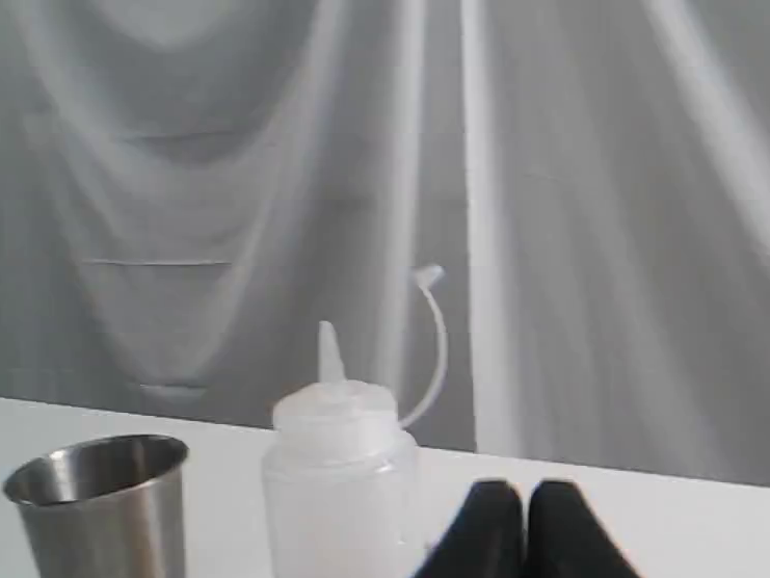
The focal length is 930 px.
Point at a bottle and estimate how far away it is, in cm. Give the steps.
Position in the image: (341, 458)
Edge pixels: (263, 461), (417, 480)
Size in the image = √((417 - 263)² + (480 - 461)²) = 155 px
True size ≈ 7.2 cm
Depth = focal length × true size / size in the image = 930 × 7.2 / 155 = 43.2 cm
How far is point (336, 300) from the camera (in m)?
1.085
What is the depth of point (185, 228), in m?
1.129
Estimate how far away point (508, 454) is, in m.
1.061
